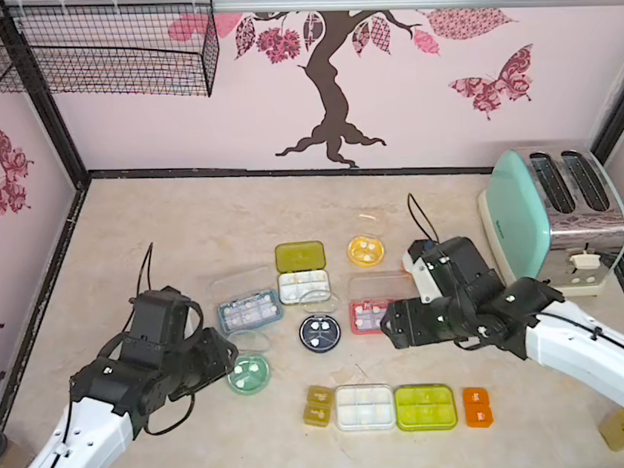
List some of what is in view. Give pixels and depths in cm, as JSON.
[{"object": "white square pillbox", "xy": [359, 408], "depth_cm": 87.5}, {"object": "lime green square pillbox", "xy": [420, 408], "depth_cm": 87.8}, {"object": "orange two-cell pillbox", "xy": [477, 400], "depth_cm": 88.6}, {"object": "yellow small pillbox", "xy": [318, 410], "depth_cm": 86.3}, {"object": "mint green toaster", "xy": [547, 216], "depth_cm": 91.2}, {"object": "black wire basket", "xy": [66, 33], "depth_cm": 95.7}]
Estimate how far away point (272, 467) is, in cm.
83.4
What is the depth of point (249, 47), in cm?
105.1
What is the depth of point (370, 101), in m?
1.159
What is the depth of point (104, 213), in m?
1.163
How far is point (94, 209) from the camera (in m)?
1.176
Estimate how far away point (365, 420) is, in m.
0.869
